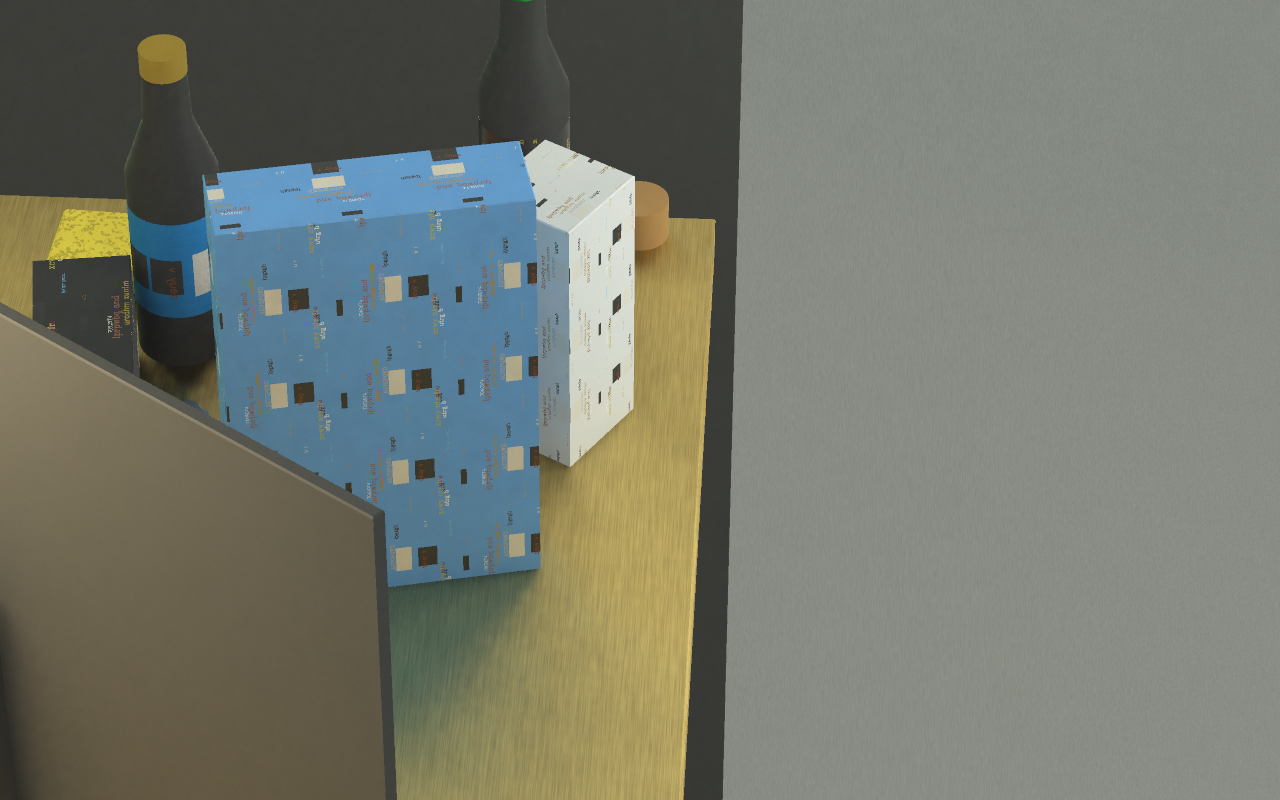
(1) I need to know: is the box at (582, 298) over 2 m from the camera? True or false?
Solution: True.
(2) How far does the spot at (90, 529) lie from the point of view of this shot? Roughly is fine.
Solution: 2.1 m.
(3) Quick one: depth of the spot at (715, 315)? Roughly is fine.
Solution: 3.4 m.
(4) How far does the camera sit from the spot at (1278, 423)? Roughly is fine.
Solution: 4.2 m.
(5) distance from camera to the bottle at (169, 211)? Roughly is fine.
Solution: 2.7 m.
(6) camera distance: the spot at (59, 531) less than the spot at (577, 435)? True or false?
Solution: True.
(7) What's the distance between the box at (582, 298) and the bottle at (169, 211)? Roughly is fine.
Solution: 0.3 m.
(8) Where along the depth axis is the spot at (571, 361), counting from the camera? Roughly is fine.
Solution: 2.6 m.
